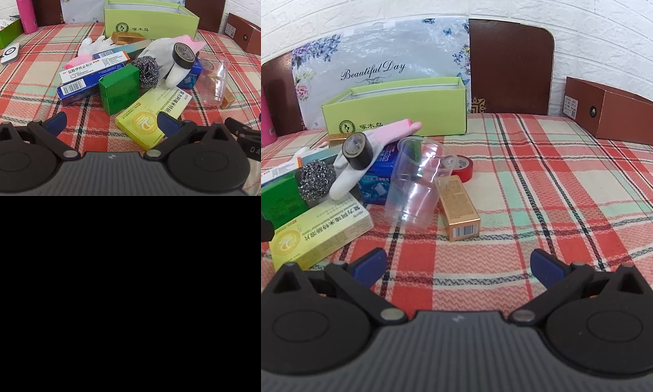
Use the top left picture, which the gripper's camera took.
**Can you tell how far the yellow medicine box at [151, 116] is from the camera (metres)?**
0.186 metres

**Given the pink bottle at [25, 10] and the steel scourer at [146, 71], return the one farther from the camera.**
the pink bottle

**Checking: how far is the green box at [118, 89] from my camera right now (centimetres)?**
19.4 centimetres

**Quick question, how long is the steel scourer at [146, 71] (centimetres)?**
5.4 centimetres

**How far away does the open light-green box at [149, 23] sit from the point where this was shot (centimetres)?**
35.5 centimetres

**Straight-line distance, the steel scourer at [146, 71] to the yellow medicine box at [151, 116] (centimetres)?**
6.8 centimetres

